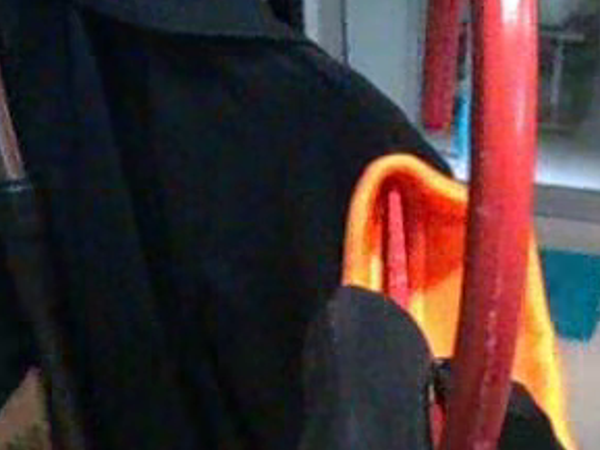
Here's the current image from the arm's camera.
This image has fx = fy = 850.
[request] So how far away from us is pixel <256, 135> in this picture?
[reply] 43.0 cm
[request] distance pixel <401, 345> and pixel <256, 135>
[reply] 34.8 cm
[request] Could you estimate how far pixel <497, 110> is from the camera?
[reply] 5.8 cm
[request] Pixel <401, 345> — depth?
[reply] 8.8 cm
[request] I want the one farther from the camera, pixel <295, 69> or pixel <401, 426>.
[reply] pixel <295, 69>
